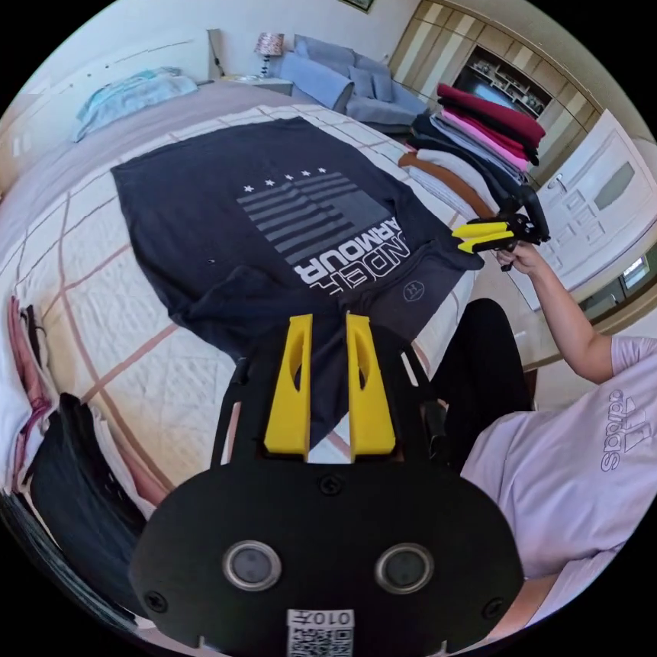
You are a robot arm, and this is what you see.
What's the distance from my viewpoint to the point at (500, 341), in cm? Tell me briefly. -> From where the picture was taken, the point at (500, 341) is about 45.6 centimeters away.
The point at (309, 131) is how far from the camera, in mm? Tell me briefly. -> From where the picture was taken, the point at (309, 131) is about 525 millimeters away.
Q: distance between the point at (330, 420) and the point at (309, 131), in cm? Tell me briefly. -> The point at (309, 131) lies at a distance from the point at (330, 420) of about 81.1 centimeters.
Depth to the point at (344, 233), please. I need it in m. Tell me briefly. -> Seen from the camera, the point at (344, 233) lies at a depth of 0.365 meters.
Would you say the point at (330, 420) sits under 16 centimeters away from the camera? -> No
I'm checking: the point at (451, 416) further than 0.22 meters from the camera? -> Yes
